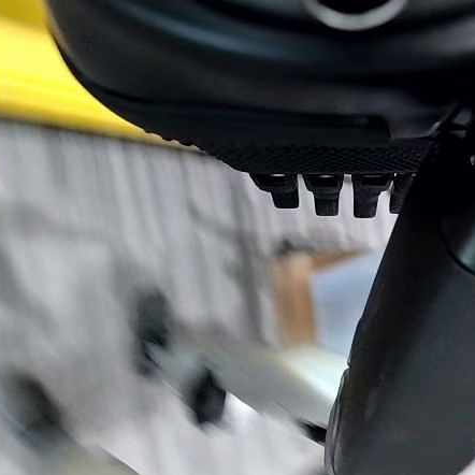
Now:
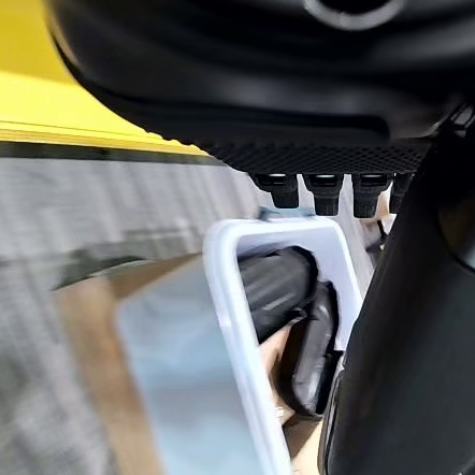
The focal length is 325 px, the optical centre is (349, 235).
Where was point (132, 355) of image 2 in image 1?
[308, 299]
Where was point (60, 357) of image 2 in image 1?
[259, 292]
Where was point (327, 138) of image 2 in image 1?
on the gripper
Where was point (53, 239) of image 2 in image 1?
[268, 215]
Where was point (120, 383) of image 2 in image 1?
[294, 318]
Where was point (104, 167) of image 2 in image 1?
hidden
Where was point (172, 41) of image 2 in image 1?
on the gripper
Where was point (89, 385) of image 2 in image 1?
[270, 316]
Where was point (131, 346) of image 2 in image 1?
[309, 292]
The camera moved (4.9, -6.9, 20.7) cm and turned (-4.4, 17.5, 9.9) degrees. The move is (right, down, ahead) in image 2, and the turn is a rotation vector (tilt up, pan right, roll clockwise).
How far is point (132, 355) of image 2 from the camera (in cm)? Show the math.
Same point in image 1: (308, 299)
Lens distortion: small
Without the rotation = (308, 299) rotated by (4.4, -17.5, -9.9) degrees = (212, 293)
Disparity in x = 212 - 132 = 80 px
Pixels from centre = 212 - 349 = -137 px
Depth = (focal length * move right - pixels from centre * move ahead) / disparity = (325 * 4.9 - (-137) * 20.7) / 80 = (1592.5 - (-2835.9)) / 80 = 4428.4 / 80 = 55.4 cm
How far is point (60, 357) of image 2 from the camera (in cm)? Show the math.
Same point in image 1: (259, 292)
Lens distortion: small
Without the rotation = (259, 292) rotated by (4.4, -17.5, -9.9) degrees = (152, 298)
Disparity in x = 152 - 60 = 92 px
Pixels from centre = 152 - 349 = -197 px
Depth = (focal length * move right - pixels from centre * move ahead) / disparity = (325 * 4.9 - (-197) * 20.7) / 92 = (1592.5 - (-4077.9)) / 92 = 5670.4 / 92 = 61.6 cm
